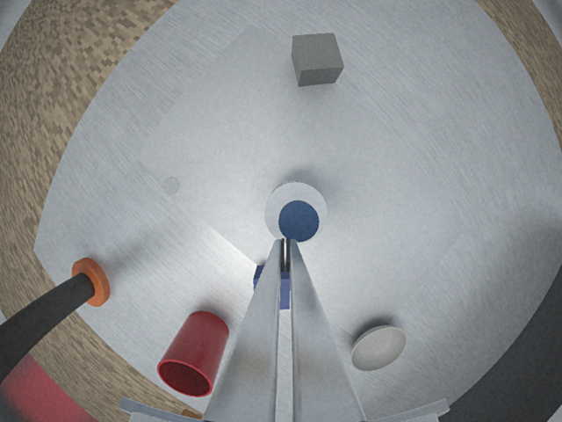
**Depth check: which is nearer the camera, the bowl at (378, 348) or the bottle at (296, 213)?**
bottle

**Depth check: which is nearer the camera, the mug at (197, 352) or point (83, 347)?**
mug at (197, 352)

**Depth check: which is nearer the camera, the coin at (170, 185) or the cube at (316, 59)?**
cube

**Depth check: which is nearer the camera, point (243, 19) or point (425, 259)?**
point (243, 19)

**What's the camera depth reading for point (59, 178), in millimeters? Number only.**
273

